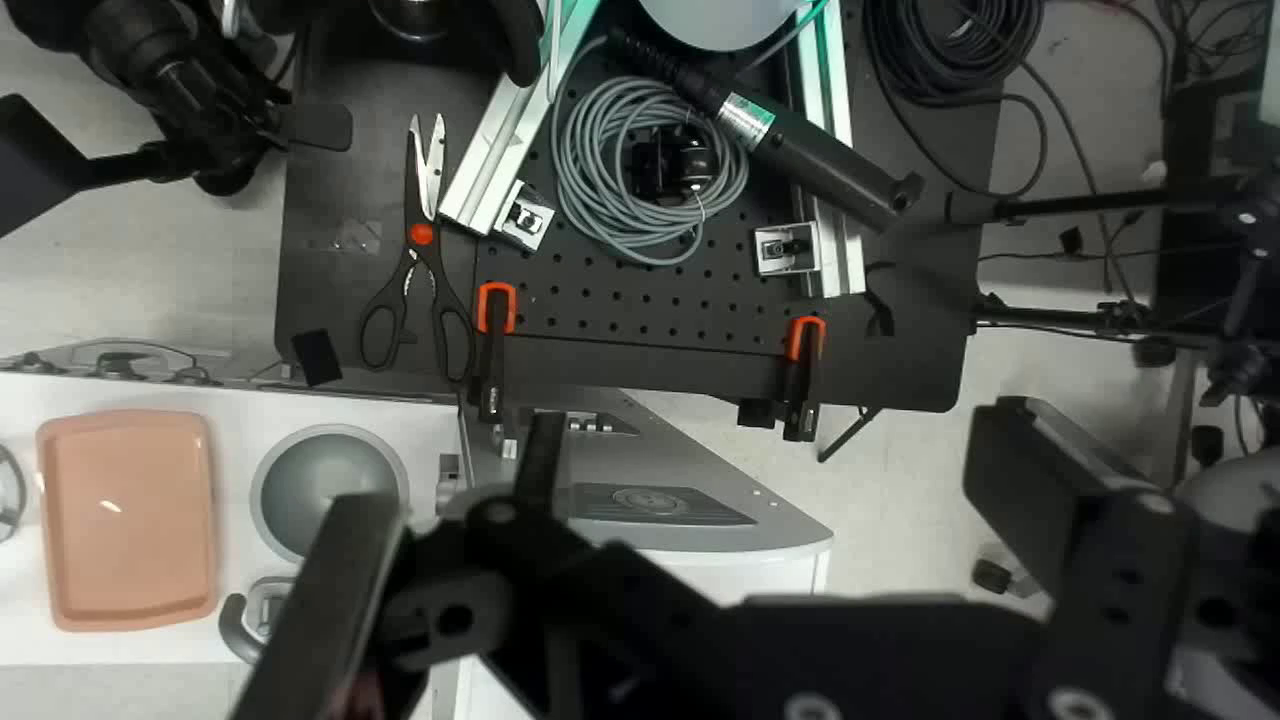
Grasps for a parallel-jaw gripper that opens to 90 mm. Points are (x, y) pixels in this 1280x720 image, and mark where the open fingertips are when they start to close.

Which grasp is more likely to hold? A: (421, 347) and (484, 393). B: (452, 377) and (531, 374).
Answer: B

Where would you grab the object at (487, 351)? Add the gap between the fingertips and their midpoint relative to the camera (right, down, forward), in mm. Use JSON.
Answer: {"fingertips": [[465, 350], [516, 352]], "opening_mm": 39, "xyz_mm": [-114, -6, 569]}

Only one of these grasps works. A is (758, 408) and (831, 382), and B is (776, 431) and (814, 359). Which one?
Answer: A

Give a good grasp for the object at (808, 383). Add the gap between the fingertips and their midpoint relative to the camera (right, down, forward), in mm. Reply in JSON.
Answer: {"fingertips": [[776, 352], [821, 390]], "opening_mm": 55, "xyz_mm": [137, 11, 624]}

